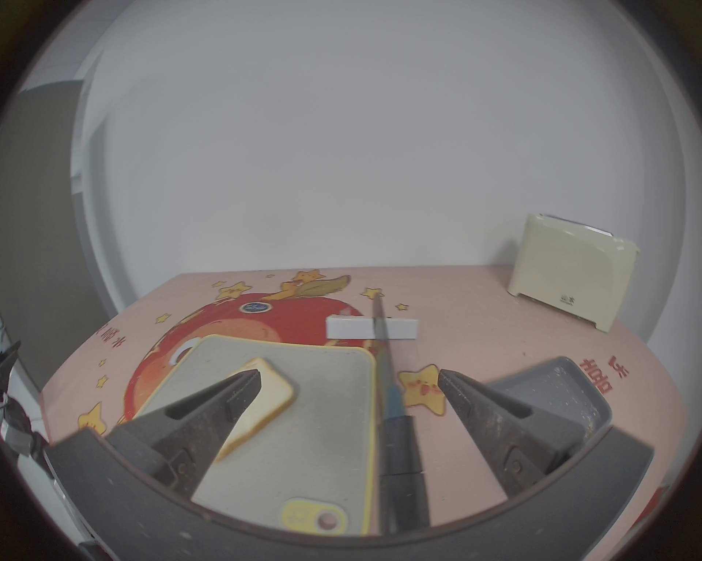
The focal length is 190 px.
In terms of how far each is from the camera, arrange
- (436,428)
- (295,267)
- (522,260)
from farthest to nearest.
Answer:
(295,267) → (522,260) → (436,428)

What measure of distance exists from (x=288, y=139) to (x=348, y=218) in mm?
231

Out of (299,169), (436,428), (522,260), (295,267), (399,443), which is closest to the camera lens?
(399,443)

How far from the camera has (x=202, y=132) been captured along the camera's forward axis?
1.087 feet

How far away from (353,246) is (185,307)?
0.41 meters

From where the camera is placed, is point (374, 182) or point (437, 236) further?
point (437, 236)

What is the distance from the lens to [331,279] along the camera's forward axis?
1.347 ft

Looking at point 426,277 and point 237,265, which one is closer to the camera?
point 426,277

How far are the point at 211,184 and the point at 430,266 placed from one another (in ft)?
1.99

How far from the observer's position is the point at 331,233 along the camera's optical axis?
1.437ft

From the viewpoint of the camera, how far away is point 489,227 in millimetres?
397

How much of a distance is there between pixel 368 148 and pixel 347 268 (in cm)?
27.9

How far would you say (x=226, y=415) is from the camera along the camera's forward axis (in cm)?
6.0

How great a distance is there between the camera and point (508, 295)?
0.30m

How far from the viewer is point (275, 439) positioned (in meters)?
0.12

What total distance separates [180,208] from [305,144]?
0.42m

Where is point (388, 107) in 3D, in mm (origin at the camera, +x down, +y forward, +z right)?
(-367, 309, 81)

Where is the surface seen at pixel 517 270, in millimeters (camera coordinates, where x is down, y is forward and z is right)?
(-19, 282, 311)

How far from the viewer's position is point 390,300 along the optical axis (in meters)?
0.32

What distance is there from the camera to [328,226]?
1.413ft

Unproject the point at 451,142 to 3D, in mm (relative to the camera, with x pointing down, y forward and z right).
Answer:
(-302, 329, 222)

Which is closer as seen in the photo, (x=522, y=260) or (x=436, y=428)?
(x=436, y=428)

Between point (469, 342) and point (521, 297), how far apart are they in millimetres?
199
